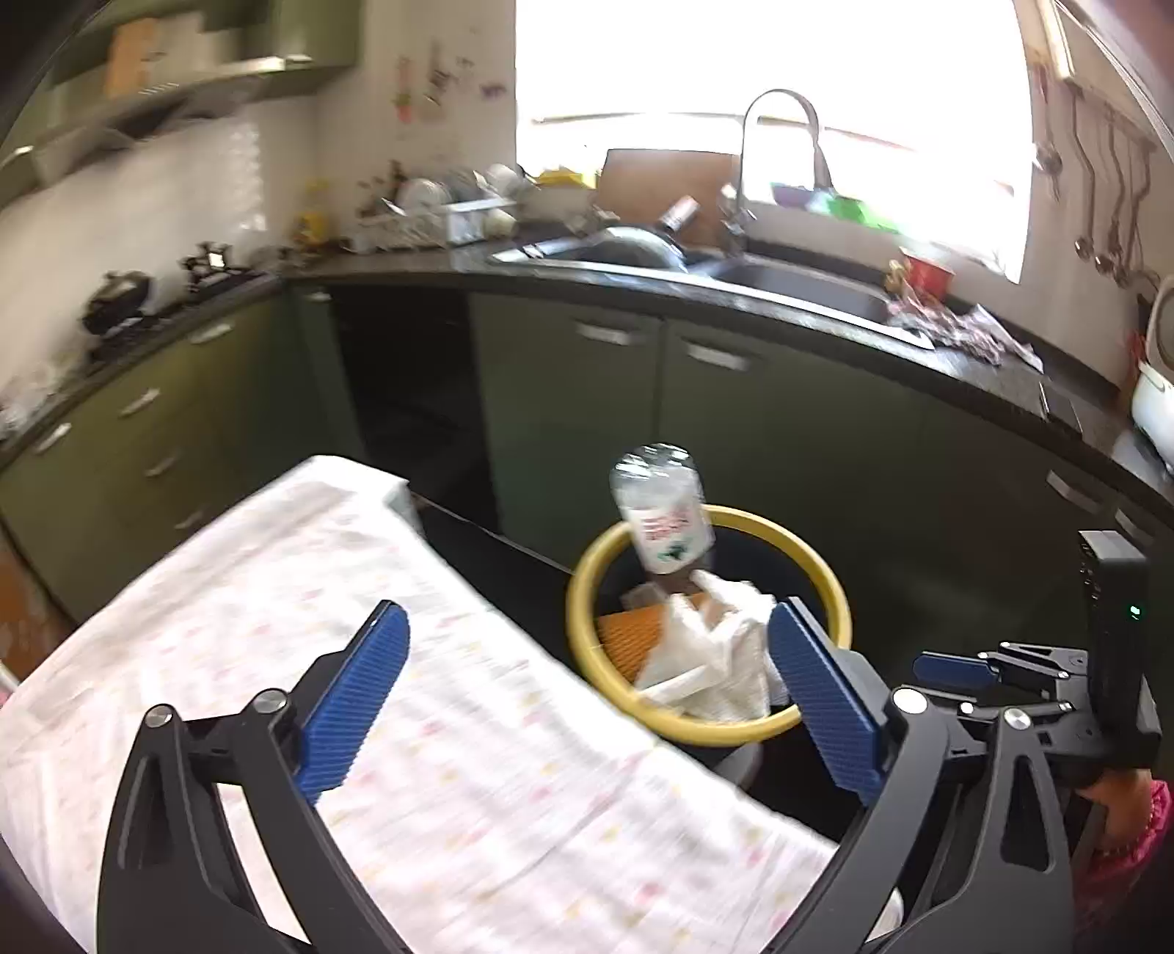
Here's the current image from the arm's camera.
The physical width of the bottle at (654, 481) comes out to 6 cm.
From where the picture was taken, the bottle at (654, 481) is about 35 cm away.
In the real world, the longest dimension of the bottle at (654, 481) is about 11 cm.
